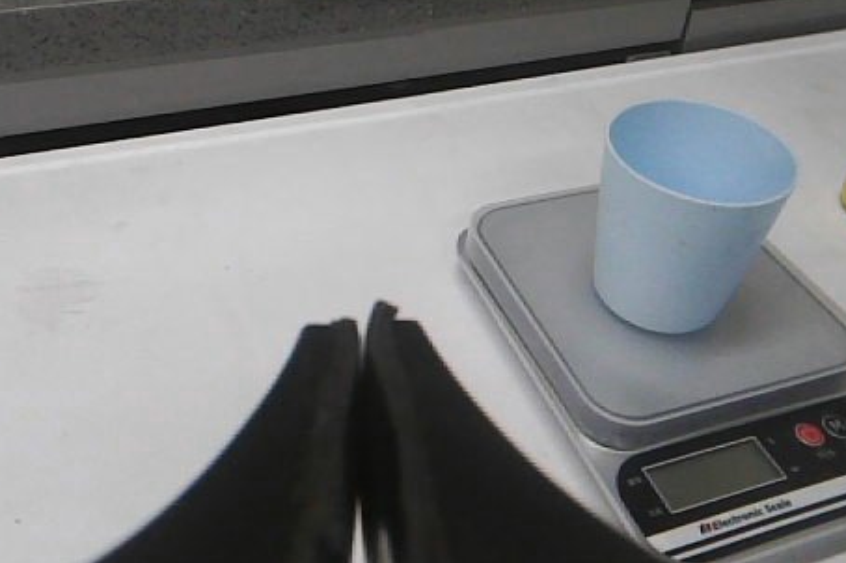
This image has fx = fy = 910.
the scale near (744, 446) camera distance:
37.9 cm.
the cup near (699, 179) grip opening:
6.6 cm.
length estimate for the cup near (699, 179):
10.3 cm.
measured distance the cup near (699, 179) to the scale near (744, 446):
11.6 cm.
